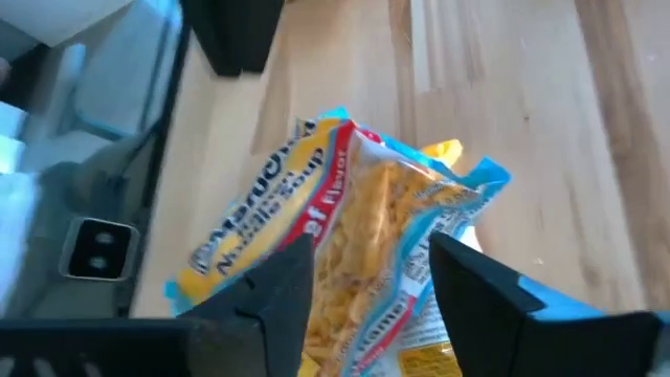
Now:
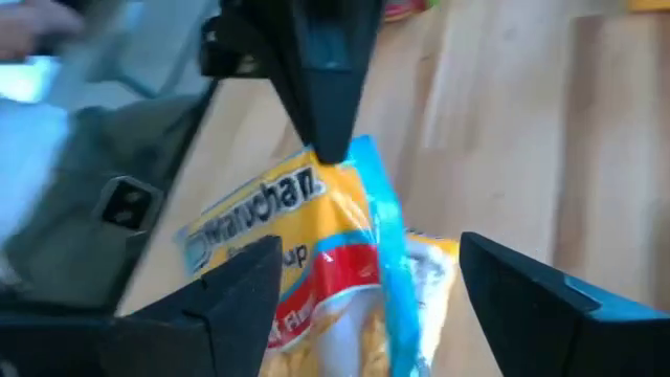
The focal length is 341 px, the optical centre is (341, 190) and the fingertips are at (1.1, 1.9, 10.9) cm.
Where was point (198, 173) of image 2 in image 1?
[174, 197]
